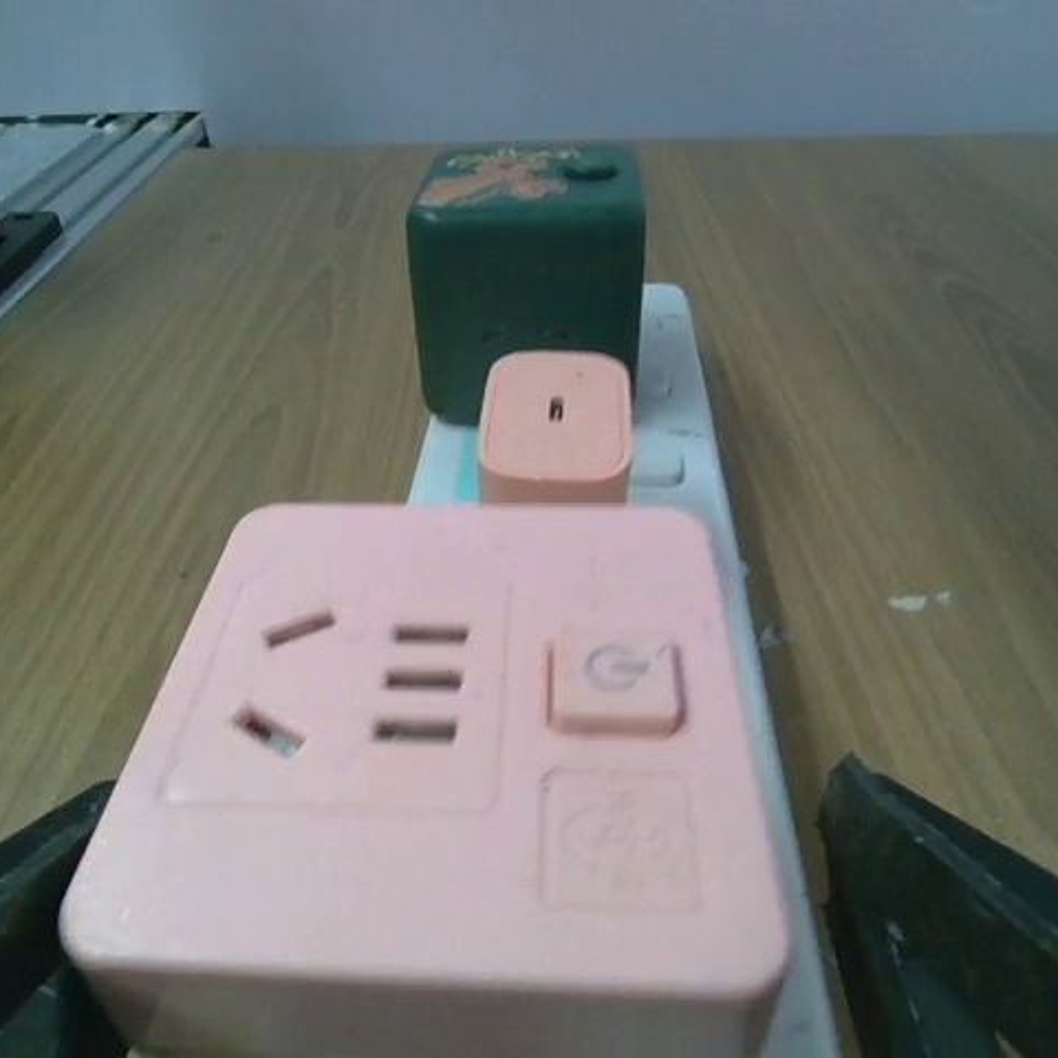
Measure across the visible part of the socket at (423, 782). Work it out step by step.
Actual size ≈ 5.7 cm
Edge pixels: (120, 782), (757, 782)
Apparent size = 757 − 120 = 637 px
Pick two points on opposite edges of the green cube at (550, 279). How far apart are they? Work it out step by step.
Actual size ≈ 5.5 cm
Edge pixels: (413, 289), (641, 274)
Apparent size = √((641 − 413)² + (289 − 274)²) = 228 px
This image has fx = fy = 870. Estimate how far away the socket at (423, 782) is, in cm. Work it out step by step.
Depth = focal length × actual size / apparent size = 870 × 5.7 / 637 = 7.8 cm
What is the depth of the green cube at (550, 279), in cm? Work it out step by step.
Depth = focal length × actual size / apparent size = 870 × 5.5 / 228 = 21.0 cm
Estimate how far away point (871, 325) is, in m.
0.342
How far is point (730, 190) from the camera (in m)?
0.472
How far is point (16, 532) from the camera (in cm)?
25.1
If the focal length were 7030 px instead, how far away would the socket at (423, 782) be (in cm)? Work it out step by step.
Depth = focal length × actual size / apparent size = 7030 × 5.7 / 637 = 62.9 cm
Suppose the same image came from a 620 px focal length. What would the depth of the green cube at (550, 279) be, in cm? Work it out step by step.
Depth = focal length × actual size / apparent size = 620 × 5.5 / 228 = 15.0 cm
